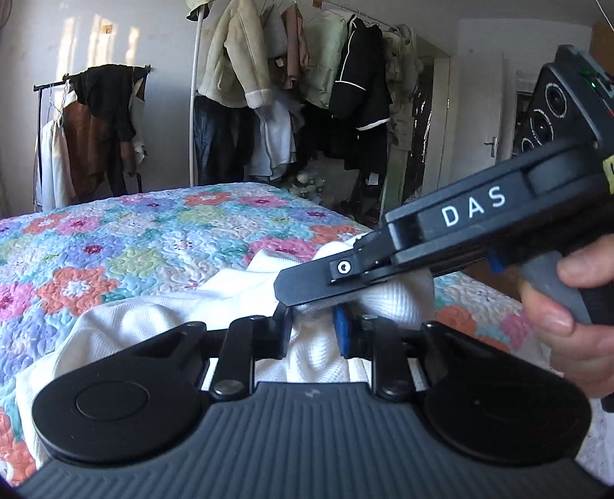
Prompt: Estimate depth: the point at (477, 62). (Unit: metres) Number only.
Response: 2.207

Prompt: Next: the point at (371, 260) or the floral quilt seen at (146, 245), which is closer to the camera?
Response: point at (371, 260)

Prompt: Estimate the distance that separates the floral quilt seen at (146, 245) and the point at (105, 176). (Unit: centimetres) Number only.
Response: 82.3

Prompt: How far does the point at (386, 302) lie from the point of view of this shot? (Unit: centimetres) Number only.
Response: 12.6

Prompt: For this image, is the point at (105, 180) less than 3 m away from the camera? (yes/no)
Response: Yes.

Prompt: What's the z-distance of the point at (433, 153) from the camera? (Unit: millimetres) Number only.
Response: 3038

